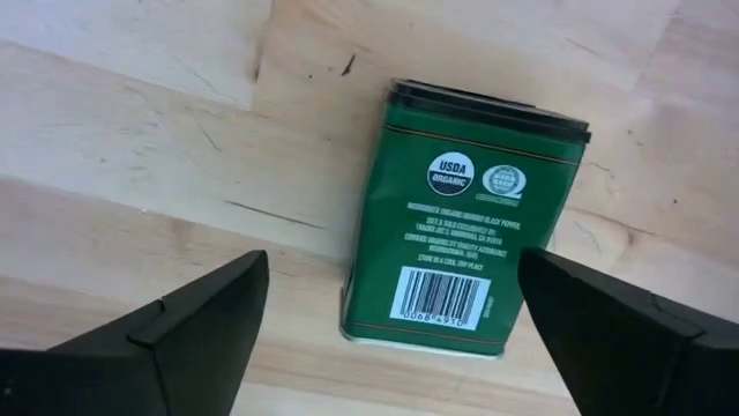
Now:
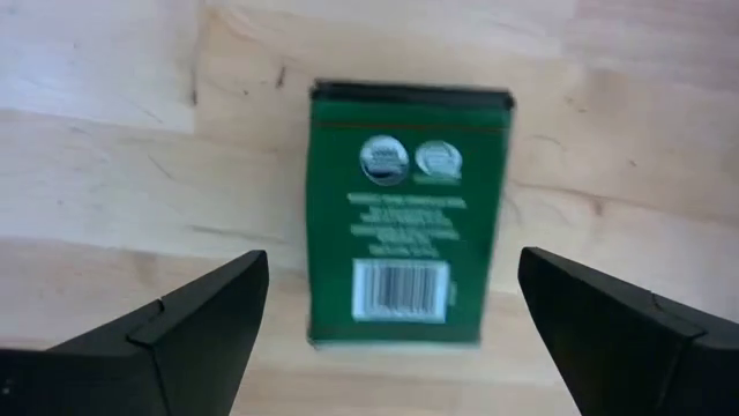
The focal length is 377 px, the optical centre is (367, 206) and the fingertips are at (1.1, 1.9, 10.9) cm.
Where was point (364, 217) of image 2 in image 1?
[419, 226]
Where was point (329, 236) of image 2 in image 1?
[382, 238]
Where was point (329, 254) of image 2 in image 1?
[378, 256]
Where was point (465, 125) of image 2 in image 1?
[538, 152]
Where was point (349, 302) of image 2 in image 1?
[389, 302]
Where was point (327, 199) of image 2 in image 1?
[387, 203]
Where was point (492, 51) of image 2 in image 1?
[567, 72]
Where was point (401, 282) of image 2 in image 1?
[441, 290]
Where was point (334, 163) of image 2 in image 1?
[401, 170]
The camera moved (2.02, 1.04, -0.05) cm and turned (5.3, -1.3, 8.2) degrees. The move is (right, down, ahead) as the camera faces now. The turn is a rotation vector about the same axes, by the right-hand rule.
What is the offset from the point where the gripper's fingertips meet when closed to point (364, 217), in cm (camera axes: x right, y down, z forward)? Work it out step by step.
In image 1: (419, 226)
Lens distortion: small
Without the rotation = (419, 226) rotated by (-5.3, 1.3, -8.2) degrees = (433, 253)
Parallax in x = 433 − 364 = 69 px
Pixels from centre = 433 − 367 = 66 px
Depth = (focal length × move right − pixels from centre × move ahead) ÷ parallax = (377 × 2.02 − 66 × (-0.05)) ÷ 69 = (761.54 − (-3.3)) ÷ 69 = 764.84 ÷ 69 = 11.1 cm
Right of the camera = (x − centre x) × depth ÷ focal length = (364 − 367) × 11.1 ÷ 377 = -0.1 cm
Down from the camera = (y − centre y) × depth ÷ focal length = (217 − 206) × 11.1 ÷ 377 = 0.3 cm
Offset = (right, down, depth) − fingertips = (-0.1, 0.3, 11.1) − (1.1, 1.9, 10.9) = (-1.2, -1.6, 0.2) cm
Would closing now pinch that exact spot? maybe
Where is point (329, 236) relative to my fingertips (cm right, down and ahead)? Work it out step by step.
In image 1: (382, 238)
Lens distortion: small
Without the rotation = (382, 238) rotated by (-5.3, 1.3, -8.2) degrees = (398, 270)
Parallax in x = 398 − 329 = 69 px
Pixels from centre = 398 − 367 = 31 px
Depth = (focal length × move right − pixels from centre × move ahead) ÷ parallax = (377 × 2.02 − 31 × (-0.05)) ÷ 69 = (761.54 − (-1.55)) ÷ 69 = 763.09 ÷ 69 = 11.1 cm
Right of the camera = (x − centre x) × depth ÷ focal length = (329 − 367) × 11.1 ÷ 377 = -1.1 cm
Down from the camera = (y − centre y) × depth ÷ focal length = (236 − 206) × 11.1 ÷ 377 = 0.9 cm
Offset = (right, down, depth) − fingertips = (-1.1, 0.9, 11.1) − (1.1, 1.9, 10.9) = (-2.2, -1.0, 0.2) cm
Would closing now pinch that exact spot? maybe
